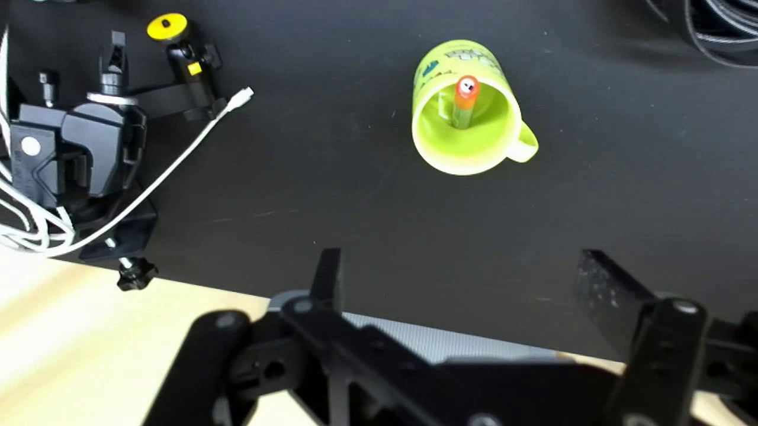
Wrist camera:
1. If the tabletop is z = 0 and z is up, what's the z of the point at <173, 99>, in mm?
43 mm
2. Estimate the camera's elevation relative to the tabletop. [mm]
418 mm
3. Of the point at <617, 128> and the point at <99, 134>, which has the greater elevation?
the point at <99, 134>
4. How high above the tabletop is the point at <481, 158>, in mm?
86 mm
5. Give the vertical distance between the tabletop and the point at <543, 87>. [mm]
0 mm
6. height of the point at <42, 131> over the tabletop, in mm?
130 mm
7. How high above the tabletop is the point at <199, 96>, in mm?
35 mm
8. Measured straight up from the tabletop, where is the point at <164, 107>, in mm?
47 mm
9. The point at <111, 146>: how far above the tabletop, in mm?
133 mm
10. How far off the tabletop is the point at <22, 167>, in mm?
142 mm
